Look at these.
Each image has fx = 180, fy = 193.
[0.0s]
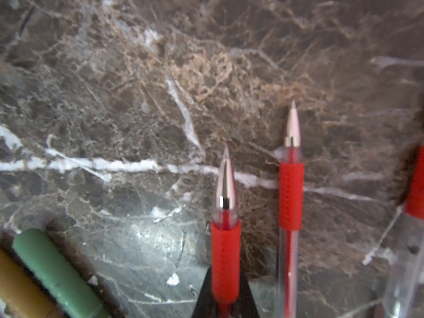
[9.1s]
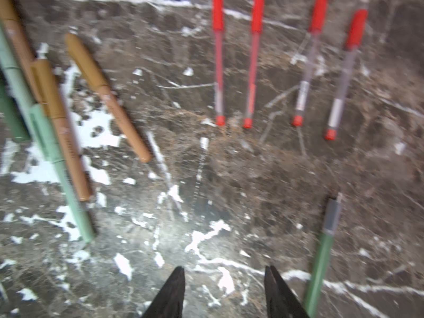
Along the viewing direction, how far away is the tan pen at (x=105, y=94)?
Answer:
around 18.0 centimeters
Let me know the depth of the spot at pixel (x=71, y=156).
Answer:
around 18.7 centimeters
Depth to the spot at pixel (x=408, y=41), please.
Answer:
around 16.0 centimeters
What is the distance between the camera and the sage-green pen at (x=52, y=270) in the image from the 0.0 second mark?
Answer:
around 10.6 centimeters
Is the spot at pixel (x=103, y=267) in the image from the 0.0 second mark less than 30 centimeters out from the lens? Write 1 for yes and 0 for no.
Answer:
1
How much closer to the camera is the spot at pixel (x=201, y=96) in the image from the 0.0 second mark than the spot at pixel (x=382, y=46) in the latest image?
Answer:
7.5 centimeters
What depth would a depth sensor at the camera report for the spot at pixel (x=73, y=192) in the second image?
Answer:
around 18.7 centimeters
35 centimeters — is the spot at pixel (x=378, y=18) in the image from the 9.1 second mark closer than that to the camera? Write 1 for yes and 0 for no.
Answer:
1
